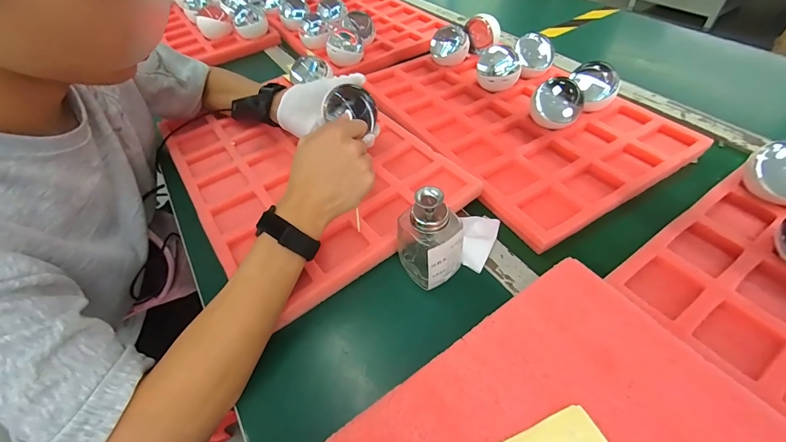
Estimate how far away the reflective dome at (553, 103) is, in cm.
54.9
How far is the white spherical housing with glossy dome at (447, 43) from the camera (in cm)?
71.2
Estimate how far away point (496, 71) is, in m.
0.589
